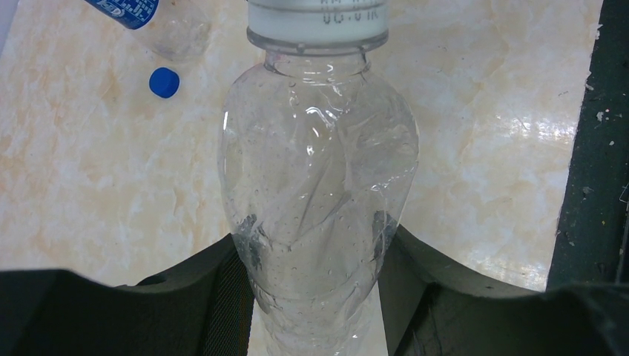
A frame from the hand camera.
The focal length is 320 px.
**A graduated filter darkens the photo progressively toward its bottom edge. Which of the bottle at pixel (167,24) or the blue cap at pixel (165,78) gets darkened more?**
The blue cap

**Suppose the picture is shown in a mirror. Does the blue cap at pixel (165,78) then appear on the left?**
No

